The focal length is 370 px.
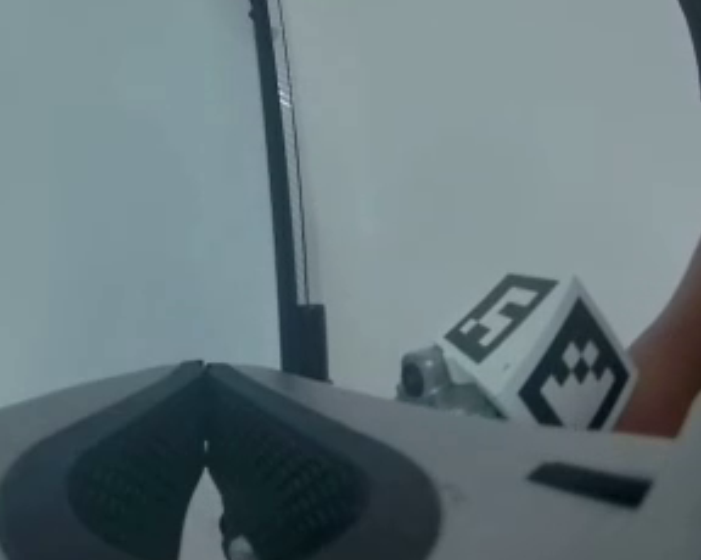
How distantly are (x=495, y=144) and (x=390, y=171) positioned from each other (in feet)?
0.86

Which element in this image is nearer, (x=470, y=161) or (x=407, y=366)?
(x=407, y=366)

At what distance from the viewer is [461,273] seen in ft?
2.99

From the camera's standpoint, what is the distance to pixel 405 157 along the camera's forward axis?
95.4 centimetres

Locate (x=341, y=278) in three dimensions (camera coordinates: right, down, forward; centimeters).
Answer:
(-2.0, -0.3, 93.6)

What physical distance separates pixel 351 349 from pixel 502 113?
0.67 meters

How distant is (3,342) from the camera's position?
0.30 metres

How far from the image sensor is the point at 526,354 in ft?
0.52

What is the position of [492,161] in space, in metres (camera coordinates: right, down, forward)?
(0.342, -0.256, 0.868)

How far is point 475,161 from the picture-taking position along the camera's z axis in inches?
34.81

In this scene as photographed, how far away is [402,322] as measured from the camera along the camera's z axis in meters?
0.97

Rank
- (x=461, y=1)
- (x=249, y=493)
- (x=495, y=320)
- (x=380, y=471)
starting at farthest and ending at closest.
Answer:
1. (x=461, y=1)
2. (x=495, y=320)
3. (x=249, y=493)
4. (x=380, y=471)

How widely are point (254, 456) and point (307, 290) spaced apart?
741 mm

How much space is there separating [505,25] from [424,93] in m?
0.27

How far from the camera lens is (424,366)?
20.6 centimetres

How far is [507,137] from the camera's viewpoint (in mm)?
849

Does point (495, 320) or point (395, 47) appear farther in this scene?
point (395, 47)

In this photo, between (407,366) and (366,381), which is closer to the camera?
(407,366)

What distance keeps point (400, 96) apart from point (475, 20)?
11.14 inches

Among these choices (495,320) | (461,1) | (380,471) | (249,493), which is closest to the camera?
(380,471)

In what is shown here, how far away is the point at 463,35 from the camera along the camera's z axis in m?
0.86

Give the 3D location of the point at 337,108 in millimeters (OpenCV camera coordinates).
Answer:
(-15, -469, 971)

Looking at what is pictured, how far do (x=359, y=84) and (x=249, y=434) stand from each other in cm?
108.2
